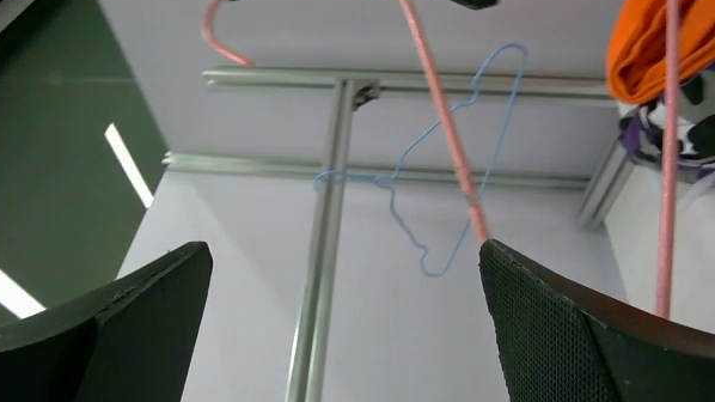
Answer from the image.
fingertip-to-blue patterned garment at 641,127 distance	0.424 metres
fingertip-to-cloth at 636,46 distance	0.402 metres
